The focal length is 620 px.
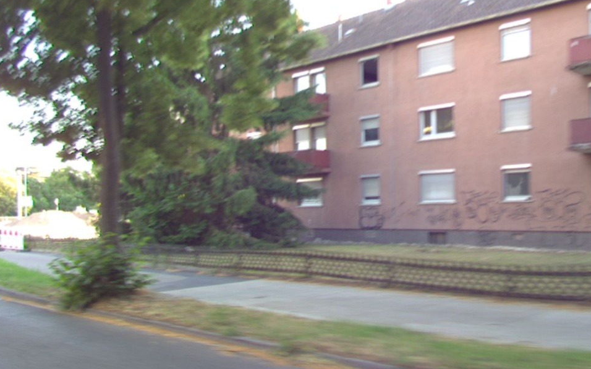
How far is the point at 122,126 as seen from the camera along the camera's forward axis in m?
12.4

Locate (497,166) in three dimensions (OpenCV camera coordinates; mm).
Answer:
(8109, -713, 23928)

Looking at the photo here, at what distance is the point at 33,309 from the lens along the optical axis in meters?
12.1

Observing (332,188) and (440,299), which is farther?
(332,188)

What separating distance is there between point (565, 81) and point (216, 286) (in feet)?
50.8

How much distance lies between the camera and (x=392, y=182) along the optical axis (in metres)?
28.0

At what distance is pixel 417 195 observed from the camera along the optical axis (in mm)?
26954

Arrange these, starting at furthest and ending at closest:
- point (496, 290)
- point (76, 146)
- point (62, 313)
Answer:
point (76, 146) → point (62, 313) → point (496, 290)

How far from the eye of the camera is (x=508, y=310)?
8693 millimetres

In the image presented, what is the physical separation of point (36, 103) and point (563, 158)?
1737cm

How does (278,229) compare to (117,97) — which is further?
(278,229)

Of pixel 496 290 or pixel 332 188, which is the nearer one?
pixel 496 290

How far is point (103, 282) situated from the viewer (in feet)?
37.6

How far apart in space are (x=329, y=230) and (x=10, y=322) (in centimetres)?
2156

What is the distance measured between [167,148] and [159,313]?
418cm

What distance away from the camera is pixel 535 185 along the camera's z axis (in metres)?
22.7

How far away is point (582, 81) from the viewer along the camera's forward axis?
21.4 metres

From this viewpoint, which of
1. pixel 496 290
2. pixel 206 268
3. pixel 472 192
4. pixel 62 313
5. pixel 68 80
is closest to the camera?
pixel 496 290

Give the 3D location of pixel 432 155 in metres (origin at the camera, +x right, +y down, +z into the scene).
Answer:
(5.96, -1.24, 26.38)

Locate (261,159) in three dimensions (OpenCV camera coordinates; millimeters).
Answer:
(-1405, -1018, 27205)

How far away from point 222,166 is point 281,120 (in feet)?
12.3

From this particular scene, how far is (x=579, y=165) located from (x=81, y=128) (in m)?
16.7

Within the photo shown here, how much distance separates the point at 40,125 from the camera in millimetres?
12680
